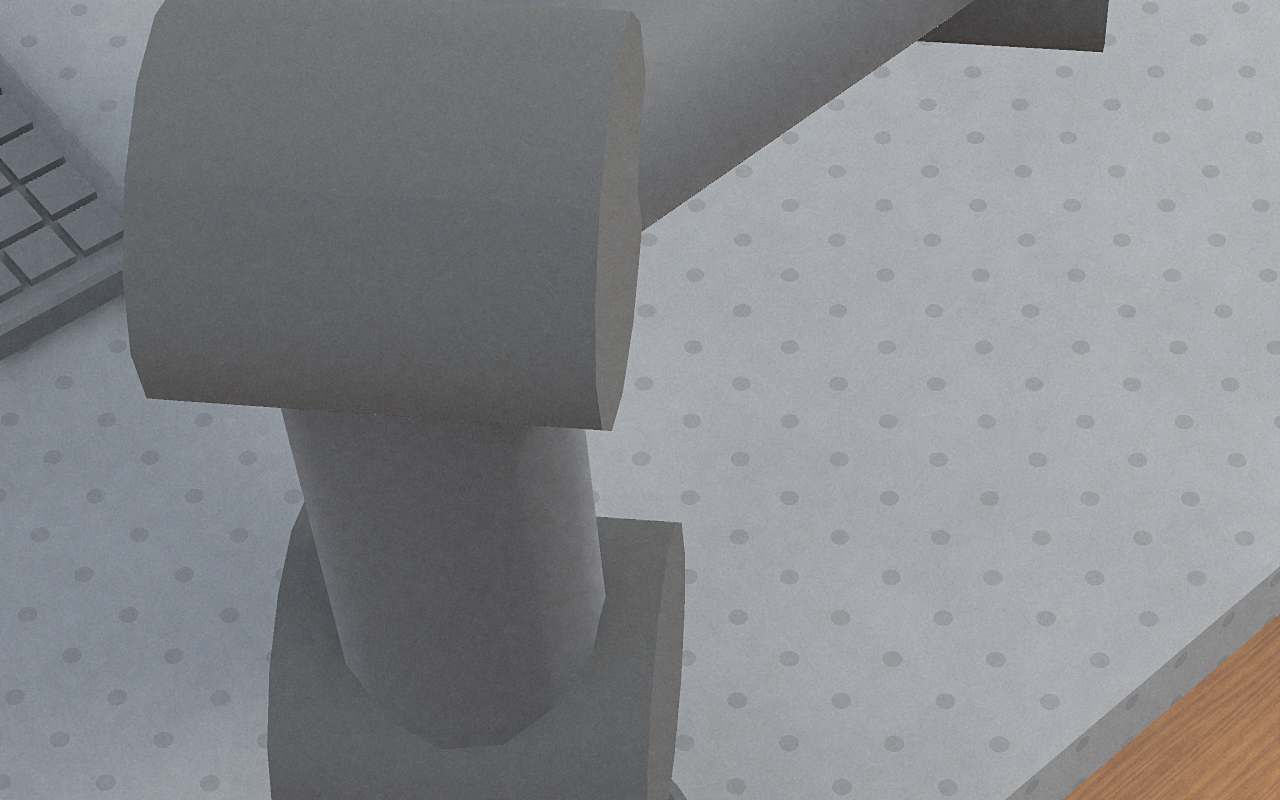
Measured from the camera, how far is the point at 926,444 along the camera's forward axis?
3.812ft

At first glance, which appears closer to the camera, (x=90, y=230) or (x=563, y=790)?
(x=563, y=790)

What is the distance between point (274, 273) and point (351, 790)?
22.3 centimetres

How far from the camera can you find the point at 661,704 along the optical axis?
94.4cm

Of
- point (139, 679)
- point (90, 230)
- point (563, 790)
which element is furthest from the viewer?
point (90, 230)

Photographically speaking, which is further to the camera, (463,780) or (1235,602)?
(1235,602)

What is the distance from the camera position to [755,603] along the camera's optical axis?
1.126m

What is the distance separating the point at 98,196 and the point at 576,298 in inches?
19.94

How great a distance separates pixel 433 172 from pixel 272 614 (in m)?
0.410

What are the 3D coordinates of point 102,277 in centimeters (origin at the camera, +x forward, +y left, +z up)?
(119.7, 16.3, 3.7)

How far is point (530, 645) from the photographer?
887 mm

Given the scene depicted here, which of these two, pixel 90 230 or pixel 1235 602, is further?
pixel 90 230

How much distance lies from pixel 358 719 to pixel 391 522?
110 millimetres

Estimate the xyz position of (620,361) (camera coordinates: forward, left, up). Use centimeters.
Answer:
(79.1, 0.4, 0.8)

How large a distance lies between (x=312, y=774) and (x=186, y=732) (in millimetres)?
178

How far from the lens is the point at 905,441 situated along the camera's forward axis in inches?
45.79

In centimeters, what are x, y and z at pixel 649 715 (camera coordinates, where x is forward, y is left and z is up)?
(91.6, -0.2, -7.3)

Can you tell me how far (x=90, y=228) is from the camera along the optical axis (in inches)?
47.41

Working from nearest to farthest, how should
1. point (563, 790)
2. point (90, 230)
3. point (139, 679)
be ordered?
point (563, 790)
point (139, 679)
point (90, 230)

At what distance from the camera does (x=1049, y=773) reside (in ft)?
3.593

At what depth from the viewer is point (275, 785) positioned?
935 millimetres

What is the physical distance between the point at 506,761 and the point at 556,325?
0.207m

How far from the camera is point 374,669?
900mm
